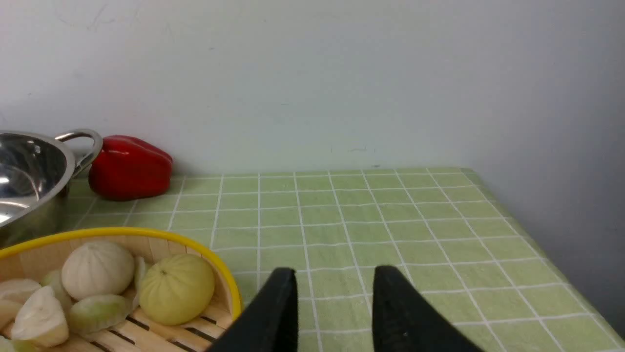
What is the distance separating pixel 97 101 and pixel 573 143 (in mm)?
628

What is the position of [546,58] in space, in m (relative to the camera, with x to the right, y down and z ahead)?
(0.282, -0.157, 0.559)

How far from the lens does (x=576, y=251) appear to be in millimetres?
722

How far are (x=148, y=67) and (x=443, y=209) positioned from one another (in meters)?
0.381

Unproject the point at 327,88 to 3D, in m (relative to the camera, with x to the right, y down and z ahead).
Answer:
(0.008, -0.120, 0.555)

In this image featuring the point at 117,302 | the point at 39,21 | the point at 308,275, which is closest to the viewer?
the point at 117,302

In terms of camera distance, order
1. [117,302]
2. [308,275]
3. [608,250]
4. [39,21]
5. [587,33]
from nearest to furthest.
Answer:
[117,302] → [308,275] → [39,21] → [587,33] → [608,250]

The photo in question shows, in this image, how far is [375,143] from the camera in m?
0.597

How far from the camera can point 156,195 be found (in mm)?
533

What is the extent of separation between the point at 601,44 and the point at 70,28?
63.1cm

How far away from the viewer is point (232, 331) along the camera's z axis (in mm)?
84

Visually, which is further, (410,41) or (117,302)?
(410,41)

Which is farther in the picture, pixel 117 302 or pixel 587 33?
pixel 587 33

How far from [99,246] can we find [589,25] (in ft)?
1.926

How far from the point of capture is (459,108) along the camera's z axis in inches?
22.91

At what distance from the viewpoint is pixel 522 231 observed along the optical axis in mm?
480

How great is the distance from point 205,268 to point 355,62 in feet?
1.083

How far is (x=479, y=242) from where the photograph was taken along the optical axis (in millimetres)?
460

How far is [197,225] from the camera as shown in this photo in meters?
0.480

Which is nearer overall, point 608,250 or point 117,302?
point 117,302

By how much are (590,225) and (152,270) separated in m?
0.662

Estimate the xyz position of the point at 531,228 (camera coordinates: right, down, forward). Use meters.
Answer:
(0.325, 0.069, 0.690)

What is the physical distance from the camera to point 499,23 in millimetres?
532
